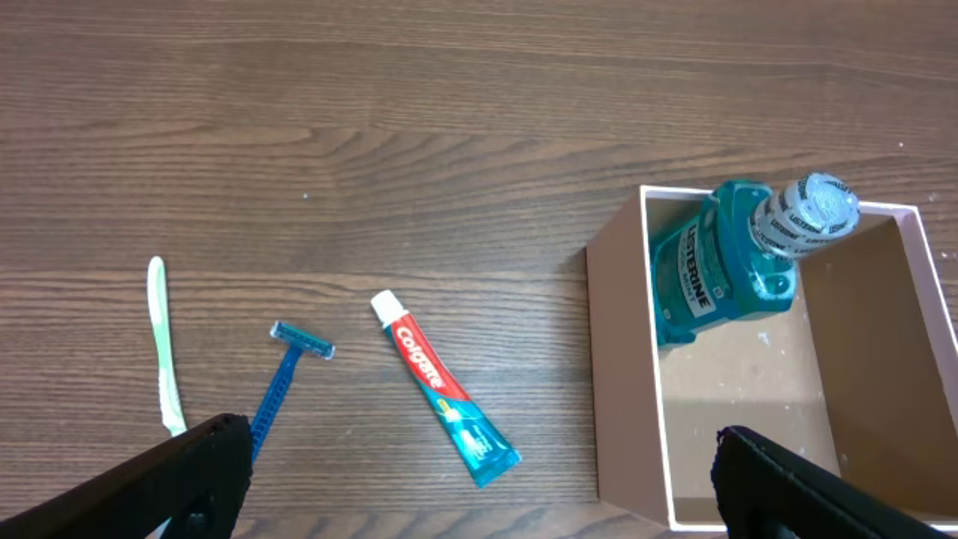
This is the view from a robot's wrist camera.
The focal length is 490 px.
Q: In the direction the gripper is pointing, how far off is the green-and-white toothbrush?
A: 164 millimeters.
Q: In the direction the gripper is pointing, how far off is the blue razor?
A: 195 millimeters.
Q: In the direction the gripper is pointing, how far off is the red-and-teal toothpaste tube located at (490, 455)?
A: 161 millimeters.
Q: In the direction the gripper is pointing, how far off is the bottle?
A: 160 millimeters.
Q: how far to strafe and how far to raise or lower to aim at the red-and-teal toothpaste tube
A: 7 millimeters right / 176 millimeters down.
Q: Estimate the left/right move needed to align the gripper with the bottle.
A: 128 millimeters right.
